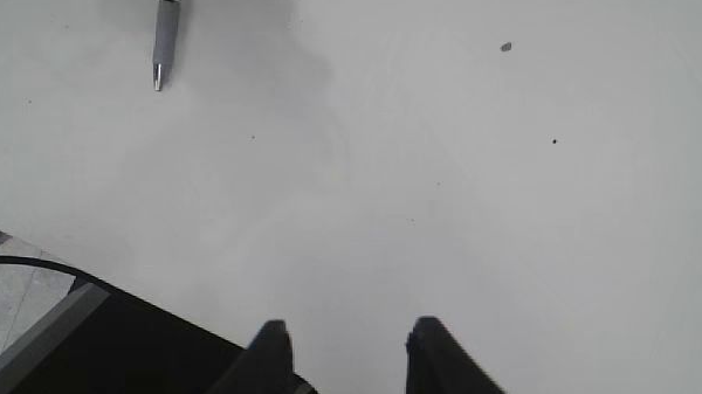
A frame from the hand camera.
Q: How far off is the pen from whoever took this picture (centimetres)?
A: It's about 35.4 cm away.
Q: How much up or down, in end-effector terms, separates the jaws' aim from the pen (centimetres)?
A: Moving 4.2 cm up aligns it.
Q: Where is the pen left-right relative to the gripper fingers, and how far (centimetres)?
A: That's 10.3 cm left.
